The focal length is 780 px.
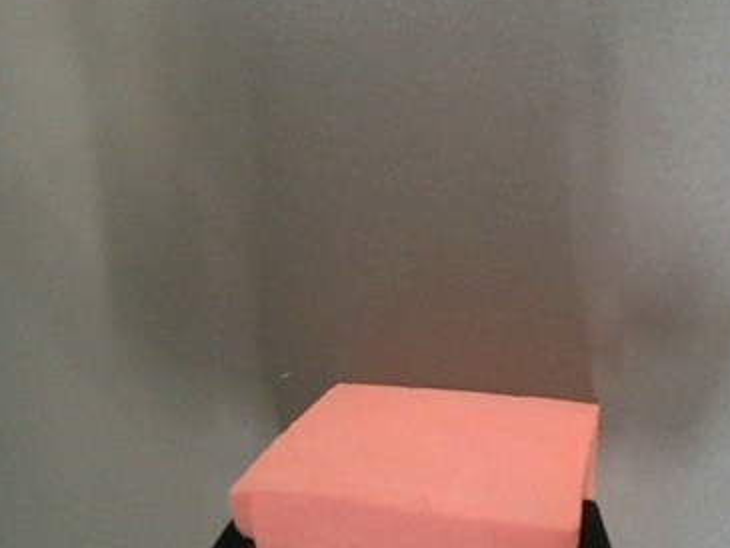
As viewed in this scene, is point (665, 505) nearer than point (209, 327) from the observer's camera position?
Yes

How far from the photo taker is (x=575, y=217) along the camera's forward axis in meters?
0.163

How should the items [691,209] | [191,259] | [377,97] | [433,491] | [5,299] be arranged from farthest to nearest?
[5,299] → [191,259] → [377,97] → [691,209] → [433,491]

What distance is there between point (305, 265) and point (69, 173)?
0.070 metres

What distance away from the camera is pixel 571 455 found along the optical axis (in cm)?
14.2

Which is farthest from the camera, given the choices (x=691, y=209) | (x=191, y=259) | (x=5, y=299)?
(x=5, y=299)

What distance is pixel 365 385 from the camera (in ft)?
0.620

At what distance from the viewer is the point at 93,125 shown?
0.677 feet

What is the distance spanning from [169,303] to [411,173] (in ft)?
0.242

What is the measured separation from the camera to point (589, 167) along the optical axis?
0.160 m

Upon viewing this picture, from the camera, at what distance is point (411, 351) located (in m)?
0.183

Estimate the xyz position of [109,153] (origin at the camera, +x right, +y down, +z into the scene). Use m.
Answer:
(-0.064, -0.031, 0.206)

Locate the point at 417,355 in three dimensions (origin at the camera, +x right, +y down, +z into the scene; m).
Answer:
(0.013, 0.019, 0.182)

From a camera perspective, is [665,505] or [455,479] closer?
[455,479]

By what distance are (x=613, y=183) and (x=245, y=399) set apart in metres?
0.106

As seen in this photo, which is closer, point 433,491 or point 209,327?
point 433,491

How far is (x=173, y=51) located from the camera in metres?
0.194

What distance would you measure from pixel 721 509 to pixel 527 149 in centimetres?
9.0

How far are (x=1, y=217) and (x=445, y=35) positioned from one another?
0.434 ft

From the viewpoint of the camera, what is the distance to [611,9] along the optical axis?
0.153m

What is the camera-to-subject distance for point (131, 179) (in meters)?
0.205

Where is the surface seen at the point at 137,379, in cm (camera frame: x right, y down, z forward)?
(-5.9, 2.8, 21.4)

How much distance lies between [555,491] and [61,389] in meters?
0.150
